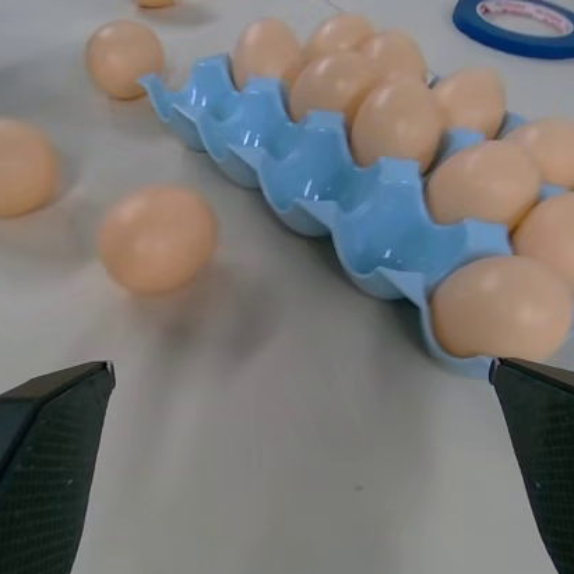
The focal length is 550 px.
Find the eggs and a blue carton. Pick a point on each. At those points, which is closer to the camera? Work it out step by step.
Eggs: pixel (157, 238), depth ≈ 20.4 cm
Blue carton: pixel (376, 231), depth ≈ 22.9 cm
Compare the depths: 20.4 < 22.9
Closer: eggs
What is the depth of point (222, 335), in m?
0.218
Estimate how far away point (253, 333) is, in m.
0.220
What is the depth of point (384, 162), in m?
0.230
